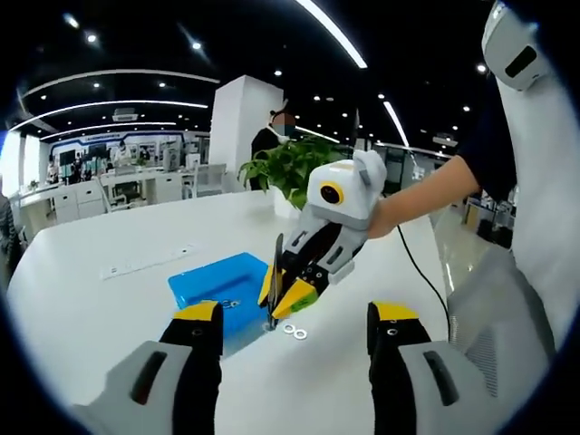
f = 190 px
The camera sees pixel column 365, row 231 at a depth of 20.2 centimeters.
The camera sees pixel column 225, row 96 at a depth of 296.0 centimeters.
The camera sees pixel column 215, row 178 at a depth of 246.7 centimeters.
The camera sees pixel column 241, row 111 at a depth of 281.8 centimeters.
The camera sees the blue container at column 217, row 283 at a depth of 31.6 centimeters.
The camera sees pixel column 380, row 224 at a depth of 23.4 centimeters.
